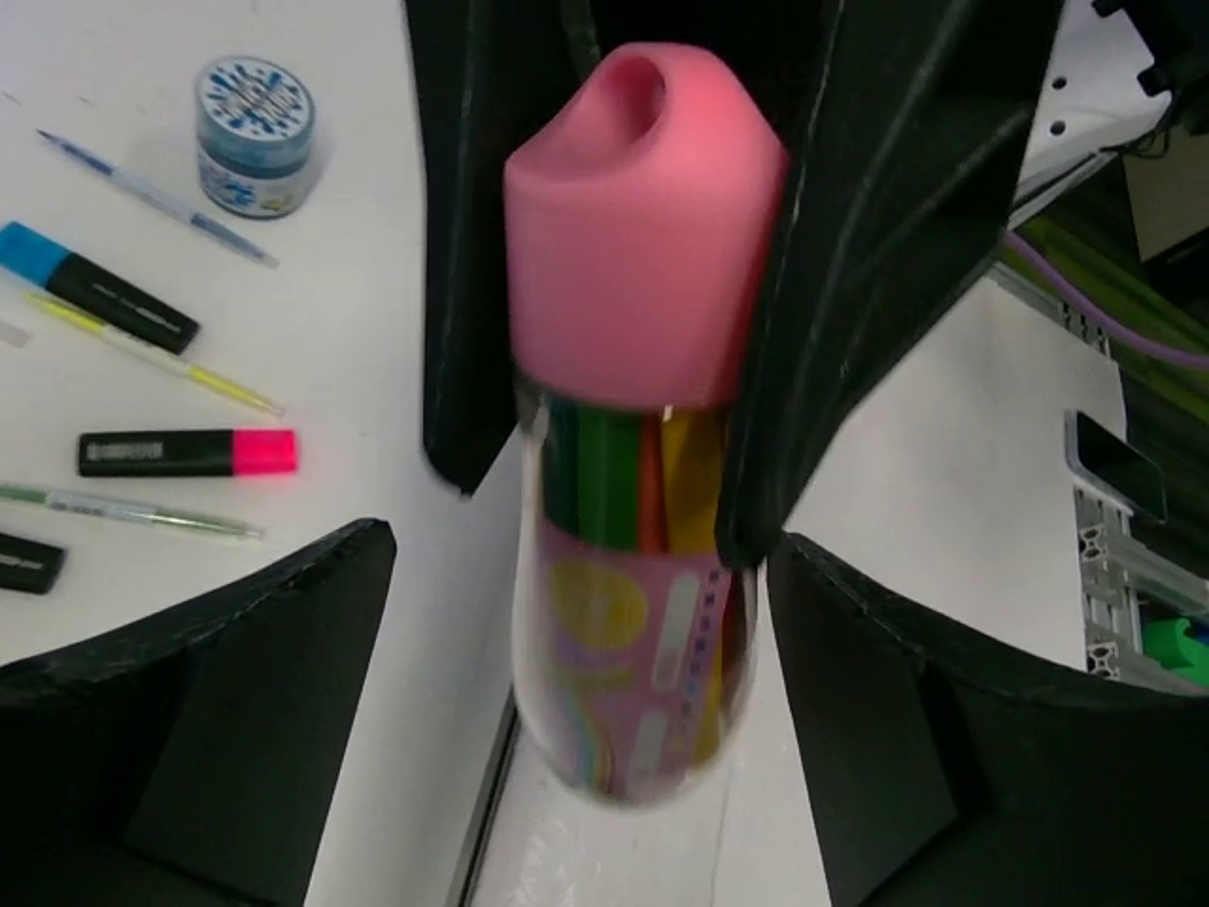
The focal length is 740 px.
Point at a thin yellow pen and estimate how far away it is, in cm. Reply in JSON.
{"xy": [157, 358], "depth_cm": 41.3}
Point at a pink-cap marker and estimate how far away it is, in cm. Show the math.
Pixel: (223, 452)
Edges: (187, 432), (188, 477)
Size in the image = √((188 − 187)² + (477 − 432)²) = 45 px
Physical size ≈ 2.5 cm
Distance from the camera = focal length × physical size / size in the image = 740 × 2.5 / 45 = 41.1 cm
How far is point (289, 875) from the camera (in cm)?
10.6
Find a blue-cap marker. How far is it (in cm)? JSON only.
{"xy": [31, 256], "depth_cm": 39.5}
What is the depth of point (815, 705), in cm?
11.4
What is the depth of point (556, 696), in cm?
13.2
